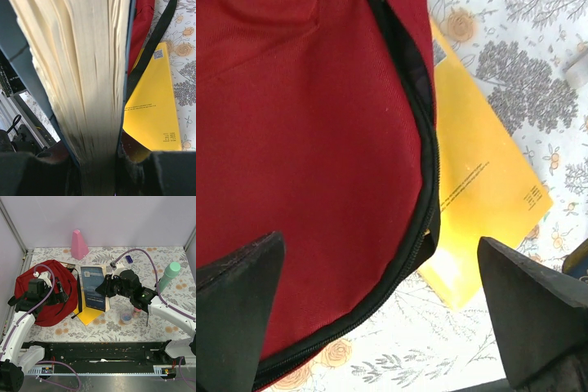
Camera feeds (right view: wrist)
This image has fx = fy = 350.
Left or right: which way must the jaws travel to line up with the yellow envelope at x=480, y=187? For the yellow envelope at x=480, y=187, it's right.
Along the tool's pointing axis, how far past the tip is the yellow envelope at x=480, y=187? The yellow envelope at x=480, y=187 is 13.3 centimetres ahead.
